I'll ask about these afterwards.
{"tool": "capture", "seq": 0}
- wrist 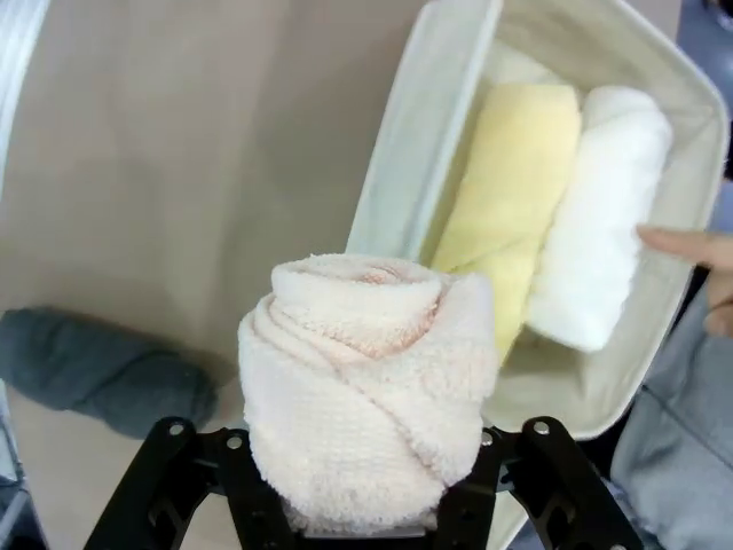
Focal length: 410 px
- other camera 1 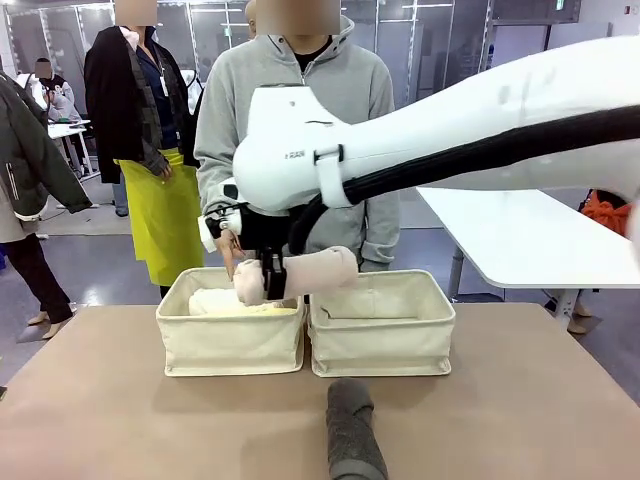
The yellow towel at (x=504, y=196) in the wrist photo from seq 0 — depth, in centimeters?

27.2

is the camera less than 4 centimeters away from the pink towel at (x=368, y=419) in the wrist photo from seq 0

no

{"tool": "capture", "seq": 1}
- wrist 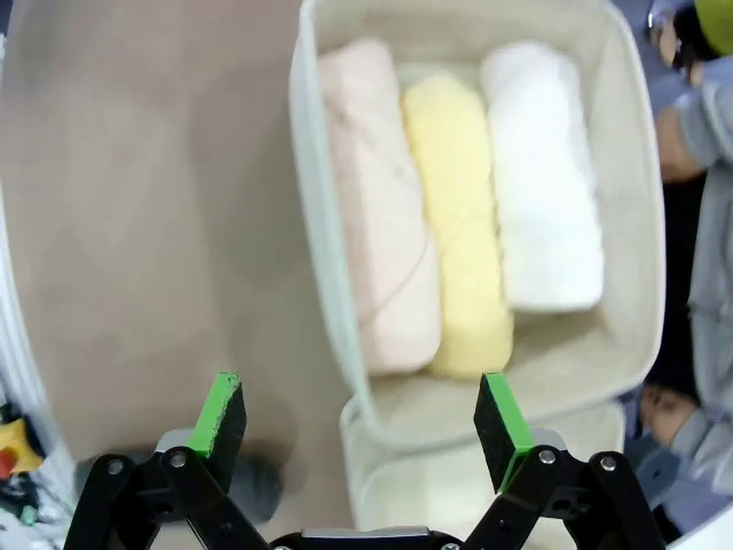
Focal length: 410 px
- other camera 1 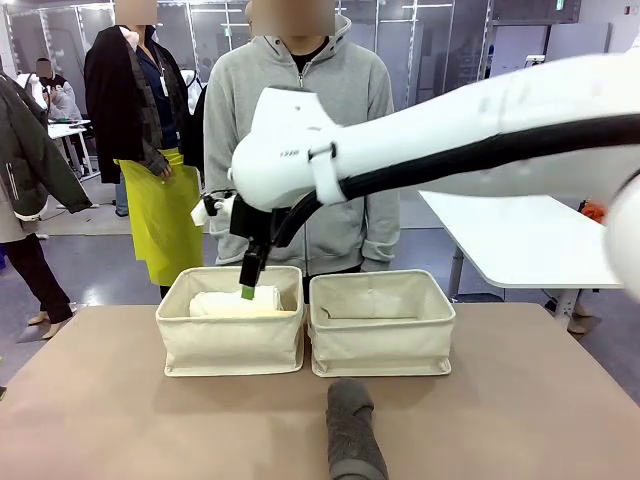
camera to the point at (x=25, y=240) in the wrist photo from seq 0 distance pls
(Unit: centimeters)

28.1

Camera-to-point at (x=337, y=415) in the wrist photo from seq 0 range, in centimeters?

8.0

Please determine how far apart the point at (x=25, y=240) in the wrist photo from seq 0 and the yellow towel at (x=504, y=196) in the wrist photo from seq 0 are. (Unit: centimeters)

40.2

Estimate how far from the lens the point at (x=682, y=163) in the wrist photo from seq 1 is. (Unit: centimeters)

36.2

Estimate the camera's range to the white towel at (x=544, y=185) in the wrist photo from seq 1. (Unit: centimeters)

25.6

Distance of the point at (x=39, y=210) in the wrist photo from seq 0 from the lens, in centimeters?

27.6

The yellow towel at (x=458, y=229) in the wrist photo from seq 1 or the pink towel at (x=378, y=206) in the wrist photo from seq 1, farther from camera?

yellow towel

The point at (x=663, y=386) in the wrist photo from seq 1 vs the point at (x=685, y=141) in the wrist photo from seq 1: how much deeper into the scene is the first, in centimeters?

10.7

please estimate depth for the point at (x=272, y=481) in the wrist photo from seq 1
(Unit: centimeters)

32.4

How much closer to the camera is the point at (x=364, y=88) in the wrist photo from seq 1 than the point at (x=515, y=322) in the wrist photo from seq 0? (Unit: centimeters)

6.3

